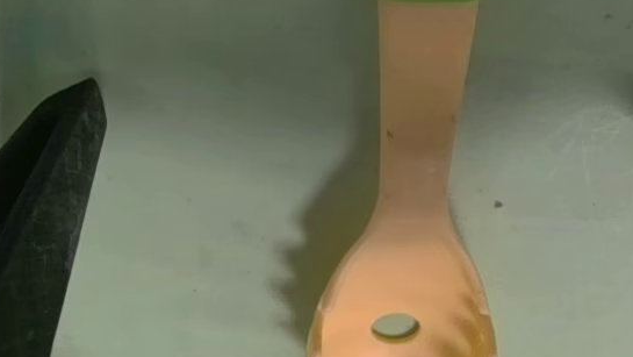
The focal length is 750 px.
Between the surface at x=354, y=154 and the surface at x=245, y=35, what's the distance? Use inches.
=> approx. 1.1 inches
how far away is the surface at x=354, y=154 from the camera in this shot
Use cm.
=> approx. 13.3 centimeters
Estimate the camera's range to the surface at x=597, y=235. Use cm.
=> approx. 14.1 centimeters
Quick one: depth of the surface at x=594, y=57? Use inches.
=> approx. 4.7 inches
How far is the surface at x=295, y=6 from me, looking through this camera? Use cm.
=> approx. 11.8 centimeters
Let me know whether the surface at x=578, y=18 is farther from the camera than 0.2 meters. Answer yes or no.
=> no
